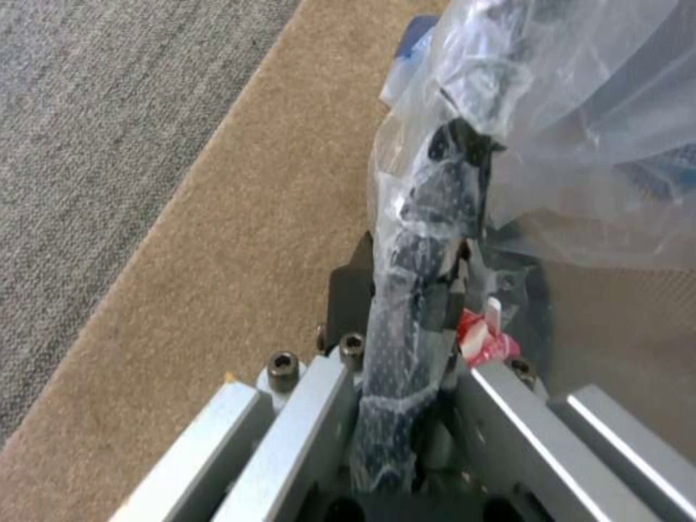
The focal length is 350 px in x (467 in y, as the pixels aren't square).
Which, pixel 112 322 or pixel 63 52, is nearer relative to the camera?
pixel 112 322

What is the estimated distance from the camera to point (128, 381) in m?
0.316

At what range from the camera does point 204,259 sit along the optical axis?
0.344 m

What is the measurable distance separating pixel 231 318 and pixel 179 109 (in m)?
0.189

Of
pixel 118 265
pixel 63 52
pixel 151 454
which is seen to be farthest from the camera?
pixel 63 52

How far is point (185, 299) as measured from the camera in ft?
1.098

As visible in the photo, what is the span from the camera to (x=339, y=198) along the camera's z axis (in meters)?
0.366

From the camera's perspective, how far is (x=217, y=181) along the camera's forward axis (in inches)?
14.26

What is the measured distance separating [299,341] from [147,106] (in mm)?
258

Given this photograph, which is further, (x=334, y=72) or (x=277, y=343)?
(x=334, y=72)

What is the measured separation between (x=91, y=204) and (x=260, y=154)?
0.576 feet

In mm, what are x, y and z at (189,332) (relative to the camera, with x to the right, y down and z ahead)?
(-147, 48, 328)

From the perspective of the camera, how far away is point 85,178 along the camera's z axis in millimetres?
364

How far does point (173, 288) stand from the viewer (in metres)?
0.336

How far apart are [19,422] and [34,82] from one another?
0.886ft

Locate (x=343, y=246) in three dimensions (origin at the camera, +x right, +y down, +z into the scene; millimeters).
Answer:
(-5, -13, 355)

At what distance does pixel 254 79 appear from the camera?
391 millimetres

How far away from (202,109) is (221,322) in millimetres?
183

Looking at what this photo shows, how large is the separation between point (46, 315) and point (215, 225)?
0.170 m

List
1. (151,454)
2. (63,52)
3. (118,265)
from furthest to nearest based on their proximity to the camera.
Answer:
(63,52) → (118,265) → (151,454)

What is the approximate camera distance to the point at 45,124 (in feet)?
1.228

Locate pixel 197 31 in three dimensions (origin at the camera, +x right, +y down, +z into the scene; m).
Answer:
(-0.175, -0.202, 0.409)

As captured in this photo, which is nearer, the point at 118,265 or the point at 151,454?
the point at 151,454
